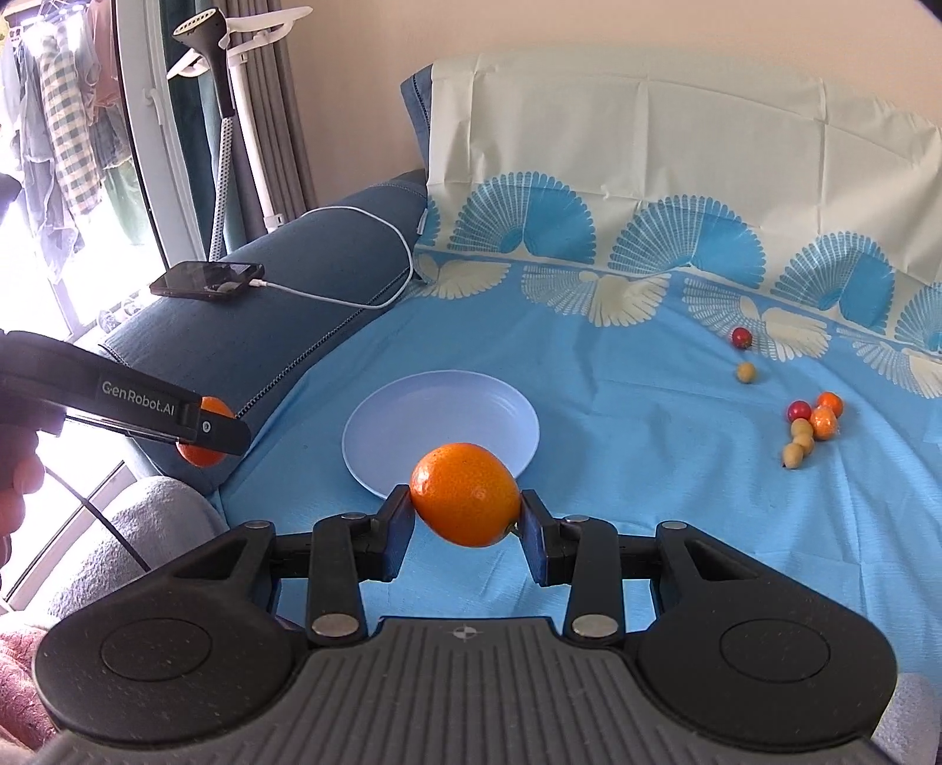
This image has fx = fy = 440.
Moving the phone the least distance sideways to touch a side border, which border, left or right, would it touch?
[A] left
[B] right

[A]

In image coordinates where y increases downward, which object has the bigger y value: the orange @ (465, 495) or the phone?
[A] the orange
[B] the phone

[A]

Suppose the orange @ (465, 495) and the phone were shifted, keeping their distances from the camera, so it looked straight through both. Which would be in front, the phone or the orange @ (465, 495)?
[A] the orange
[B] the phone

[A]

Want the phone closer to the image centre? Push it from which side, right or left?
[A] left
[B] right

[A]

In a depth map coloured red for near and blue for far, would the orange @ (465, 495) be redder than the phone?
[A] no
[B] yes

[B]

